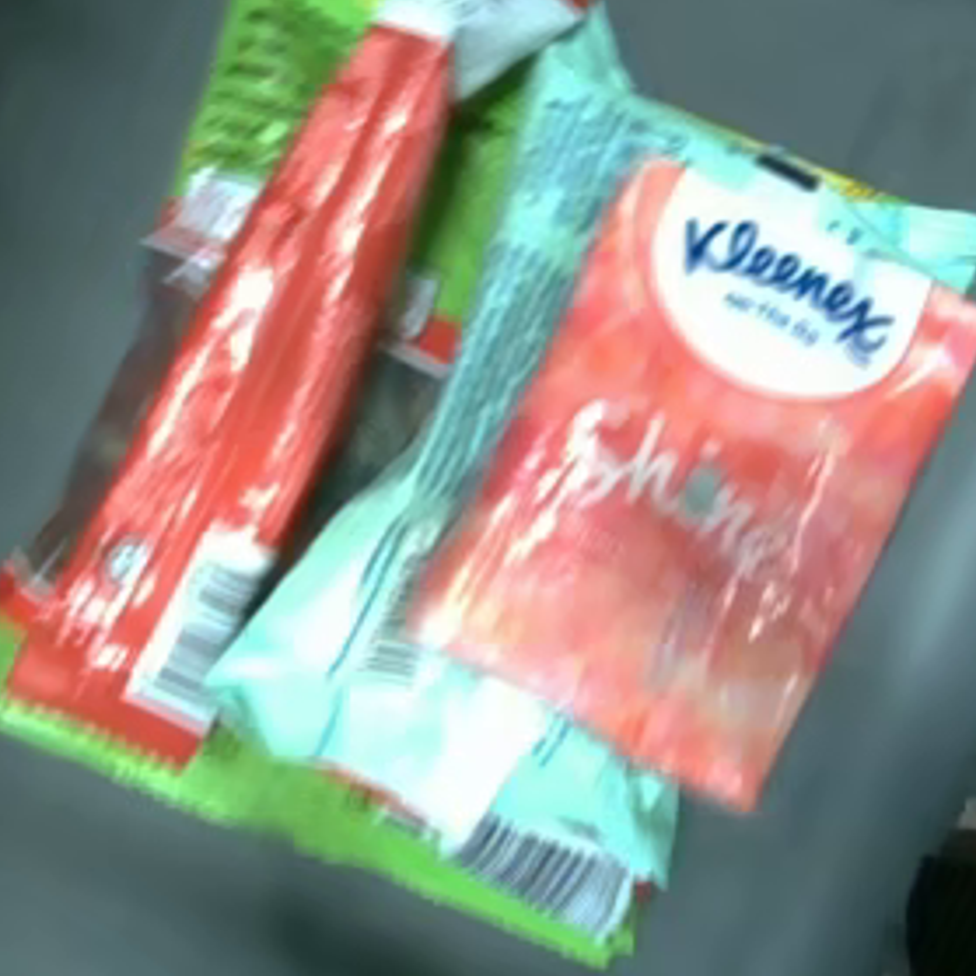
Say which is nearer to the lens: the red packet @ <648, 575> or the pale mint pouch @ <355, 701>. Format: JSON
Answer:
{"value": "red packet"}
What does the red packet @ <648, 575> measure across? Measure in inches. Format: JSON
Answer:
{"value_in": 1.9}
